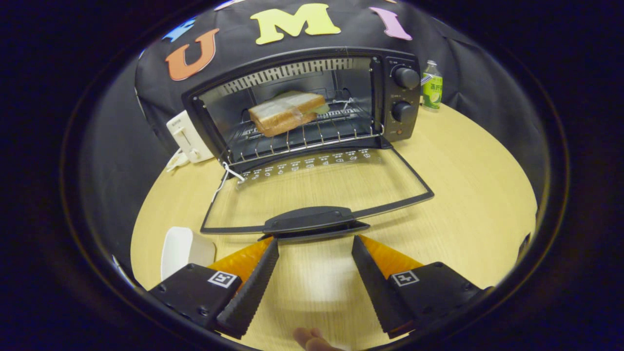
Query: Who's closer to the camera, the door handle at (312,220) or the spot at (193,203)?
Result: the door handle at (312,220)
Query: How far back from the lens is the spot at (242,116) (inches)? A rough figure will do. Say it as you would aloud.
Result: twelve inches
Query: Measure how far the door handle at (312,220) and the spot at (242,116) are from each other. [inches] A rough figure will do. Say it as you would aloud.
Result: twelve inches
